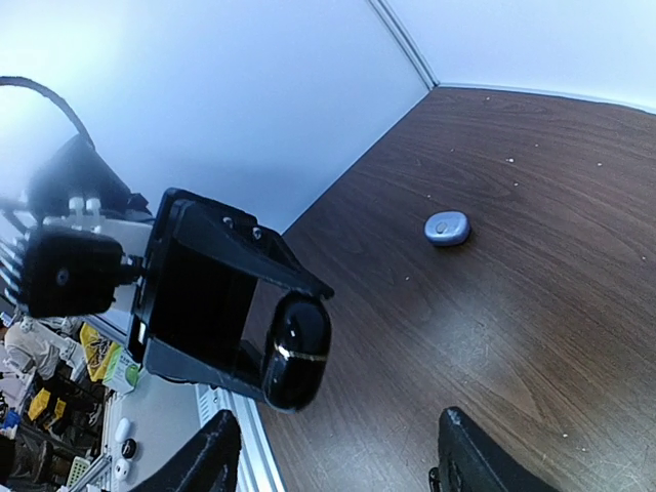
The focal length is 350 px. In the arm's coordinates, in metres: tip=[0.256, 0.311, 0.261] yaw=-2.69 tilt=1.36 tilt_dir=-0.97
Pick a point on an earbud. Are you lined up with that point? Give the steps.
Earbud: at (297, 349)
Spot straight below the gripper: (507, 491)
Gap right in the picture ~ -0.017 m
Gap up in the picture ~ 0.035 m
Picture right, in the arm's axes = (cos(yaw), sin(yaw)) = (cos(-2.69), sin(-2.69)) = (-0.900, -0.436)
Picture up, in the arm's axes = (-sin(yaw), cos(yaw)) = (0.436, -0.900)
Move = gap right * picture right + gap up * picture up = -0.017 * (-0.900, -0.436) + 0.035 * (0.436, -0.900) = (0.031, -0.024) m
Target = tip + move = (0.256, 0.311) + (0.031, -0.024) = (0.287, 0.287) m
Length of the move = sqrt(0.031**2 + (-0.024)**2) = 0.039 m
Lined up (within 0.02 m)? 0.039 >= 0.02, so no
